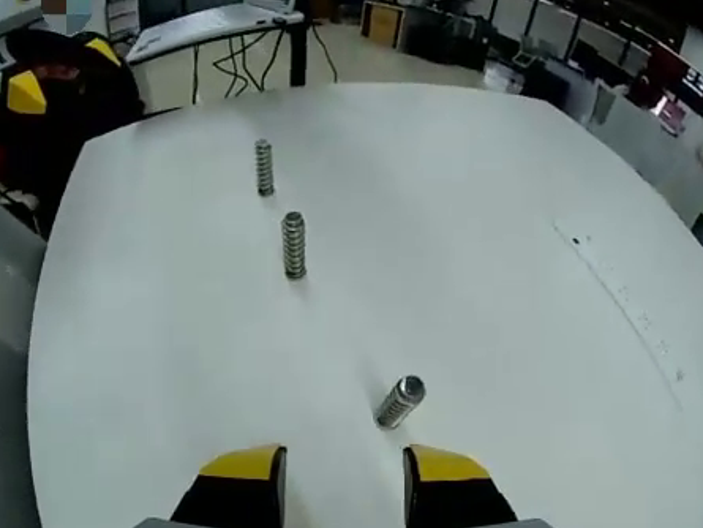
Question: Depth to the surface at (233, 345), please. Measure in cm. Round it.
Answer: 22 cm

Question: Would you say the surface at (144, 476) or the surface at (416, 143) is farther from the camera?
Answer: the surface at (416, 143)

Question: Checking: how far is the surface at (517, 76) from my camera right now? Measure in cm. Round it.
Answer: 392 cm

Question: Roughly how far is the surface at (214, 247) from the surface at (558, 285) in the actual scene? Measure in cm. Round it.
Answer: 33 cm

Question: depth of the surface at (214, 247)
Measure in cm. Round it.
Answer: 27 cm

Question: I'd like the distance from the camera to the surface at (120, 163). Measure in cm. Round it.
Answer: 36 cm

